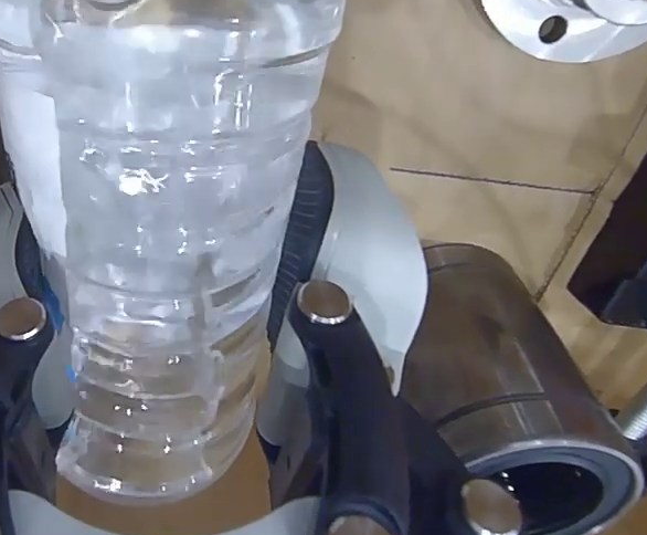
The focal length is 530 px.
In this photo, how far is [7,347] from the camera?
7.5cm

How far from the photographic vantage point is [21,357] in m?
0.076

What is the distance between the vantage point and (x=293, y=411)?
9.7 centimetres

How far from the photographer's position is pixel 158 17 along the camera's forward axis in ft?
0.194

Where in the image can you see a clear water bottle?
(154,35)
